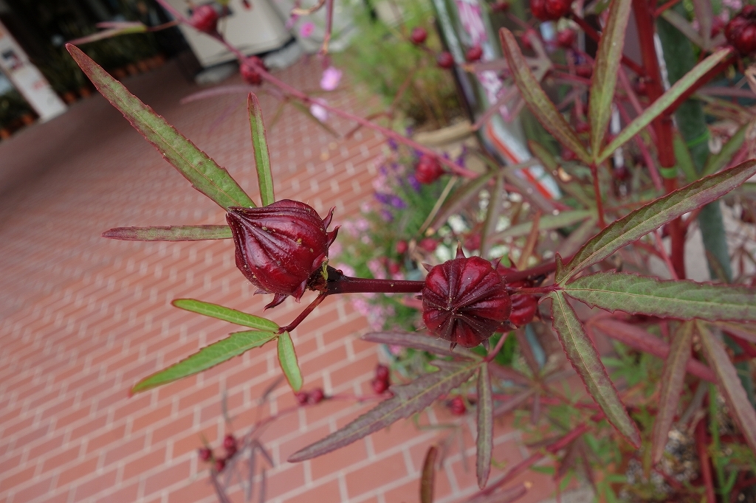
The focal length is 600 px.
Question: Not the length, the width: how wide is the red seed pod seen at <280, 245> in millimeters? Number only.
Answer: 31

Question: Pick the nearer of the red seed pod seen at <280, 245> and the palmate leaf seen at <392, 408>.
Answer: red seed pod

